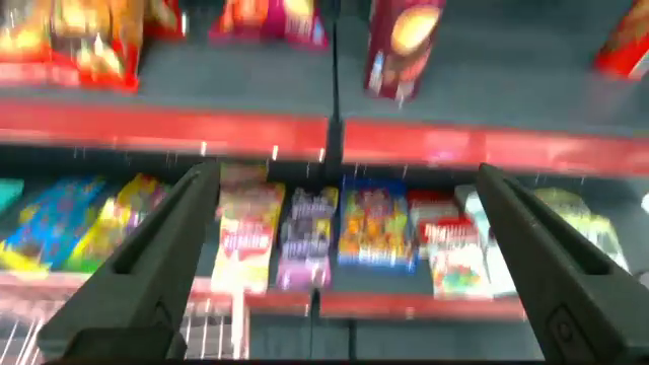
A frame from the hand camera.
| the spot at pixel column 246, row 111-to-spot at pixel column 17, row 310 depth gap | 5.5 in |
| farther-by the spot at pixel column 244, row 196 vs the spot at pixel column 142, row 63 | 13.3 in |
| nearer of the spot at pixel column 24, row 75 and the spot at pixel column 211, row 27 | the spot at pixel column 24, row 75 |
